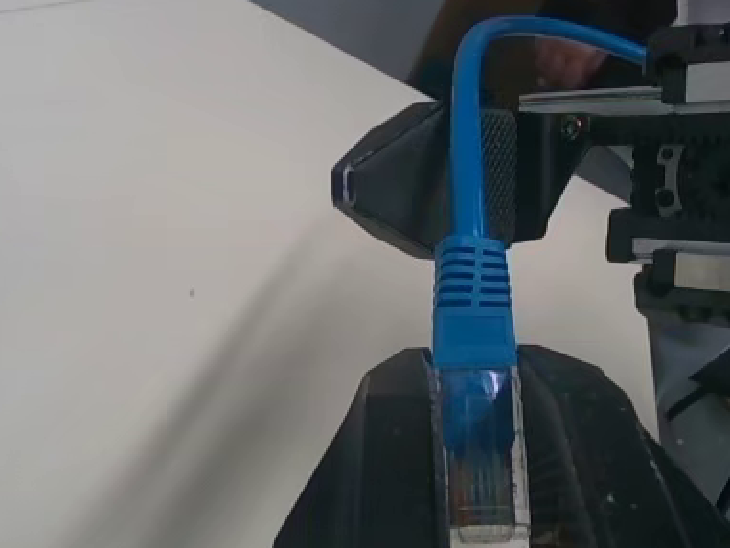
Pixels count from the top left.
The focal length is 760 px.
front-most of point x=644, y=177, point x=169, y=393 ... point x=644, y=177
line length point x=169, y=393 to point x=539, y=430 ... 17 centimetres
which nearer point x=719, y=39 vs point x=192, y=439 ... point x=719, y=39
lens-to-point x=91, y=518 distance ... 19 centimetres
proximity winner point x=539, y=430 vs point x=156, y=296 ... point x=539, y=430
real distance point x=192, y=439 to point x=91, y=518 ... 4 centimetres
